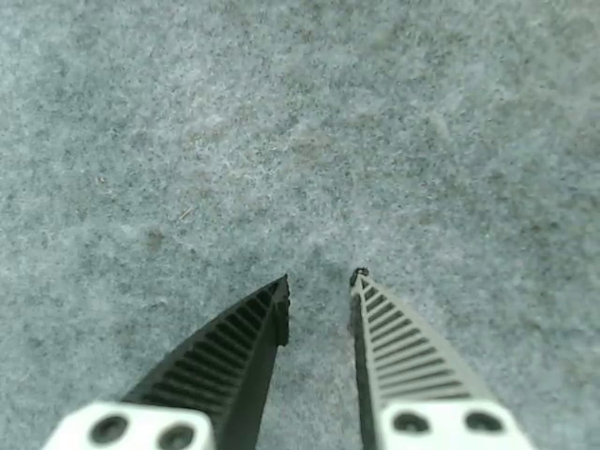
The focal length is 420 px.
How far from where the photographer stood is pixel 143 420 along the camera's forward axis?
69 mm

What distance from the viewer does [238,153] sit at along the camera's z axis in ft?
0.445

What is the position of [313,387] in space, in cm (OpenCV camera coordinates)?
(0.4, 4.9, 12.8)

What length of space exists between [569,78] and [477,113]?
0.092 ft

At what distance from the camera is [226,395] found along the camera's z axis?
82mm

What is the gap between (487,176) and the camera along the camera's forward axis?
0.413 ft

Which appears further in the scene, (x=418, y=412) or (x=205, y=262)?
(x=205, y=262)

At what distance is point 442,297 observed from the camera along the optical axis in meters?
0.125

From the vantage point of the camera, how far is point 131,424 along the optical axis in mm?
69

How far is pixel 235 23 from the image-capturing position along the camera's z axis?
0.139m

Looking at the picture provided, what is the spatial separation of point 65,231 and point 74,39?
65mm

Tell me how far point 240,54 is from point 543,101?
0.094 metres

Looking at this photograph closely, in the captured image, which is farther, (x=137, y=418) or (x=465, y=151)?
(x=465, y=151)

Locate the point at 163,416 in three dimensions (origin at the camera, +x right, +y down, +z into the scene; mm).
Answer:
(-22, 32, 70)

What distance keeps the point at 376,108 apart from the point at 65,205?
4.16 inches

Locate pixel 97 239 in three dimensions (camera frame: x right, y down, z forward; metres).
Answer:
(-0.066, 0.005, 0.138)

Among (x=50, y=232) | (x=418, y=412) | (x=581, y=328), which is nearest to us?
(x=418, y=412)

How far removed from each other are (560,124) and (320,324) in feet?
0.302

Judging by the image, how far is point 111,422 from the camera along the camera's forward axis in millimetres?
71

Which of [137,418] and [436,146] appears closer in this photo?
[137,418]

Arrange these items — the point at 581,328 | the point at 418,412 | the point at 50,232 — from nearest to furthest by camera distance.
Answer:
the point at 418,412, the point at 581,328, the point at 50,232

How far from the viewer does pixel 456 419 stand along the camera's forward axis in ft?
0.213

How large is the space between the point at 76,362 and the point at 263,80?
108mm
